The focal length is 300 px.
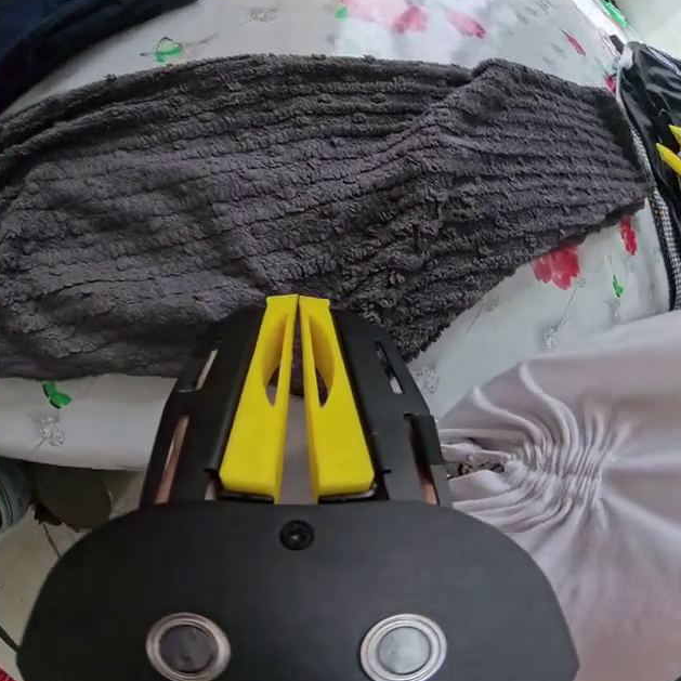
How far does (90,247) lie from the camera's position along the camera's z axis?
0.534ft

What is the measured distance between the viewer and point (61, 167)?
0.481 ft

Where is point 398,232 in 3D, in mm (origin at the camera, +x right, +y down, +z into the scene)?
(42, -74, 200)

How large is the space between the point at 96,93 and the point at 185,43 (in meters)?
0.13

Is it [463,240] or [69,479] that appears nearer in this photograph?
[463,240]

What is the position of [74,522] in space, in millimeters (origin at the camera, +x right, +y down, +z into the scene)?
(-656, 506, 515)

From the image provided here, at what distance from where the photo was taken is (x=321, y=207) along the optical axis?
199mm

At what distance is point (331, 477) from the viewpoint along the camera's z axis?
2.61 inches

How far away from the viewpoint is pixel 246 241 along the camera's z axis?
190 mm

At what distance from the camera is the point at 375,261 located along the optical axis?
0.20 metres

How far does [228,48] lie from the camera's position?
20.2cm

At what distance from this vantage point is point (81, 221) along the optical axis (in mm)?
159

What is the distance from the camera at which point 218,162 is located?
0.18m

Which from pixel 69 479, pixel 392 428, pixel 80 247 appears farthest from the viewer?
pixel 69 479

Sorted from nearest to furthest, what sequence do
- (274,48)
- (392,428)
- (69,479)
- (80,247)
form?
(392,428), (80,247), (274,48), (69,479)

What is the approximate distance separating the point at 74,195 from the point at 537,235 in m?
0.40

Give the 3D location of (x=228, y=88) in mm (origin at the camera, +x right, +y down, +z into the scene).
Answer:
(-85, -200, 177)

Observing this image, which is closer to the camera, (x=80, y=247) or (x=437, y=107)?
(x=80, y=247)

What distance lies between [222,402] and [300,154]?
0.20 meters

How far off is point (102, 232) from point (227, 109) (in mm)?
137

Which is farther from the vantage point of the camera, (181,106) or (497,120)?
(497,120)

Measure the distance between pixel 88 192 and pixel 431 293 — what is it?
27.4cm

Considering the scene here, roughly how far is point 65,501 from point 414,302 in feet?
2.94
